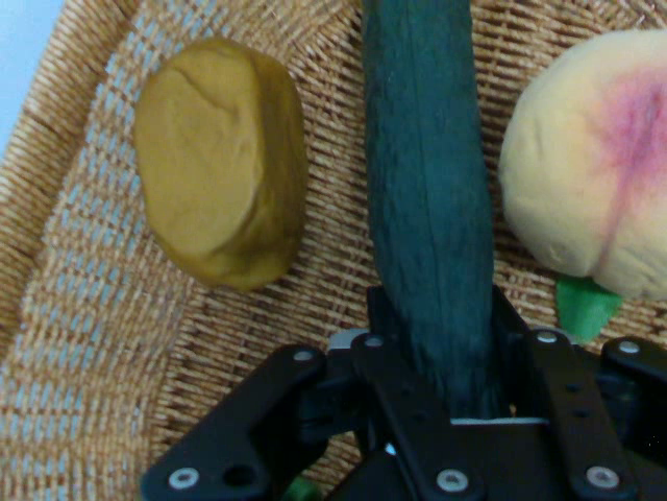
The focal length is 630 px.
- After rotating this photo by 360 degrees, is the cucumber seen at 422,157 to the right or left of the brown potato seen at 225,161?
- Right
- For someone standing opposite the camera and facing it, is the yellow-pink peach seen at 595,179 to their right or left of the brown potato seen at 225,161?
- Left
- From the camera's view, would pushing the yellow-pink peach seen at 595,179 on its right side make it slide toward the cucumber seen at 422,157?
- Yes
